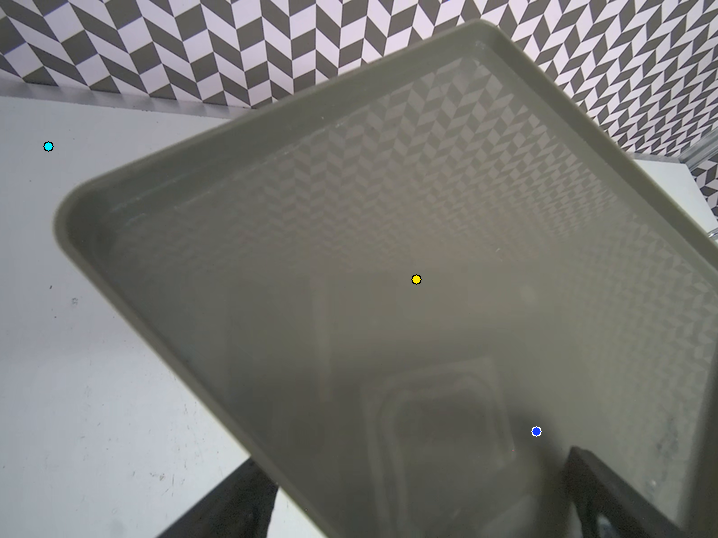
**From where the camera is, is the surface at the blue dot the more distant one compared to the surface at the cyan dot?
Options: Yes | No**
No

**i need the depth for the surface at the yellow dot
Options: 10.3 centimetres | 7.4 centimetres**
10.3 centimetres

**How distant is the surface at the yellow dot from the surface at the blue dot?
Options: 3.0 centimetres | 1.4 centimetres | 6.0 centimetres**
6.0 centimetres

